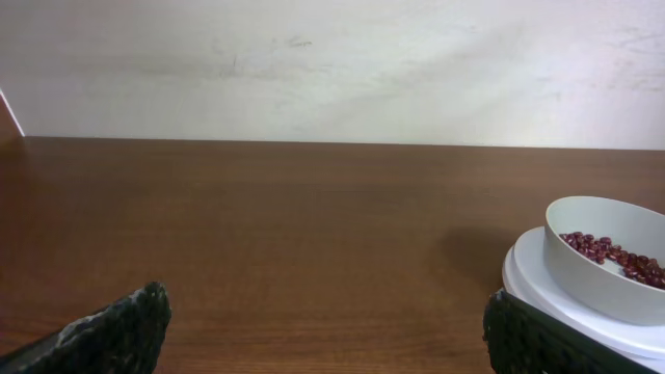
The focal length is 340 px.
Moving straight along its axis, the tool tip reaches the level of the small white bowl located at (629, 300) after ten centimetres.
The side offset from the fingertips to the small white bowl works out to twenty centimetres right.
